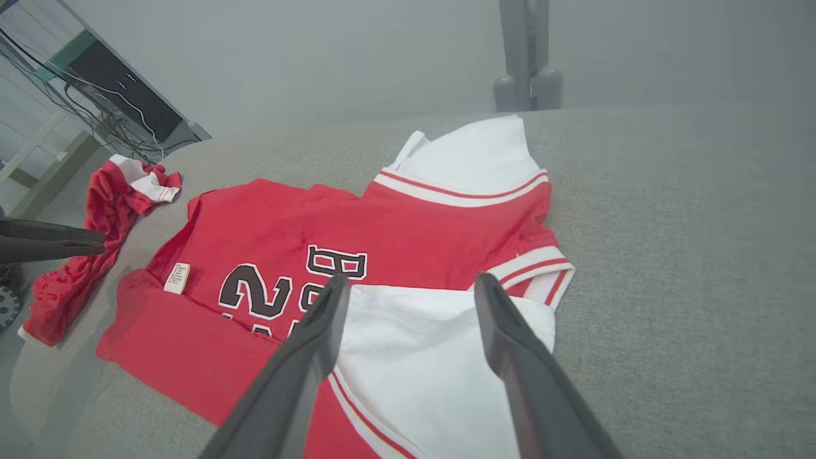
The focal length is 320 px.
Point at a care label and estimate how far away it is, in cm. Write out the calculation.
Pixel: (176, 281)
Endpoints: (172, 292), (182, 263)
Size in pixels = √((182 - 172)² + (292 - 263)²) = 31 px
Physical size ≈ 3.0 cm
Distance = focal length · physical size / size in pixels = 320 · 3.0 / 31 = 31.0 cm
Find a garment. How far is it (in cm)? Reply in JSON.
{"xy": [440, 224], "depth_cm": 24.9}
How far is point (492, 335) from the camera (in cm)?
8.8
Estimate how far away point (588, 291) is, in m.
0.199
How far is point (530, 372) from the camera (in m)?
0.073
